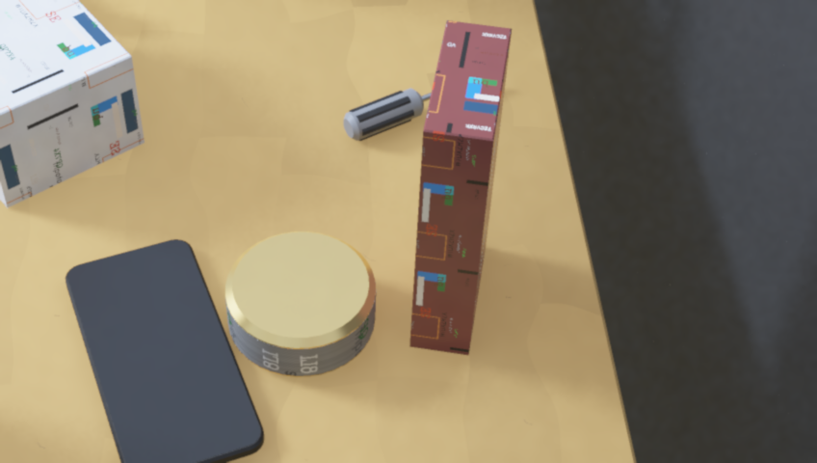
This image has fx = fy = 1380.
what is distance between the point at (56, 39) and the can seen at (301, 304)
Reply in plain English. The straight-line distance between the point at (56, 39) and the can seen at (301, 304) is 236 mm.
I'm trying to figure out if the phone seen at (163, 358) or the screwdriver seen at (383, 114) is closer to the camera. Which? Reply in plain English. Looking at the phone seen at (163, 358) and the screwdriver seen at (383, 114), the camera sits closer to the phone.
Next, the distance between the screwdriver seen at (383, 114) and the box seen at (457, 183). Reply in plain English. The real-world distance between the screwdriver seen at (383, 114) and the box seen at (457, 183) is approximately 219 mm.
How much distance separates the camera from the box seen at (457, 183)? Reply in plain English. Looking through the camera, the box seen at (457, 183) is about 686 mm away.
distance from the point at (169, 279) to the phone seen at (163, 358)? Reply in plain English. The 3D distance between the point at (169, 279) and the phone seen at (163, 358) comes to 57 mm.
